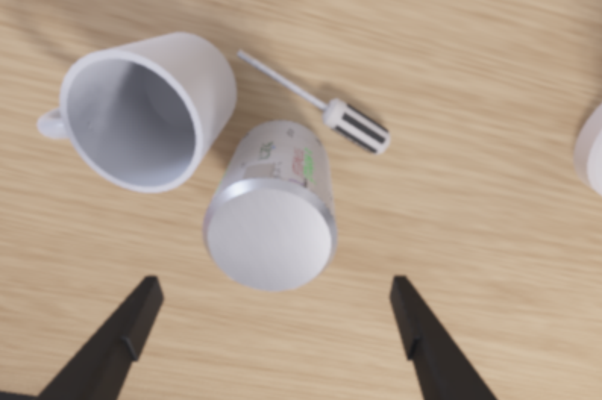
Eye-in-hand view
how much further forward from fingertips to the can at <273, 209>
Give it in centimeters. 3.8 cm
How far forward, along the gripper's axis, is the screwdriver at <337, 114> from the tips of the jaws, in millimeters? 128 mm
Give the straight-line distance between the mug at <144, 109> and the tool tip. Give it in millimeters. 168 mm
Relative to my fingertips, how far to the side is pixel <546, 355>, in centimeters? right by 29.3 cm
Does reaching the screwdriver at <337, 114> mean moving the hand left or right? right
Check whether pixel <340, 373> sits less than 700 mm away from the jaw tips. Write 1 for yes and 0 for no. 1
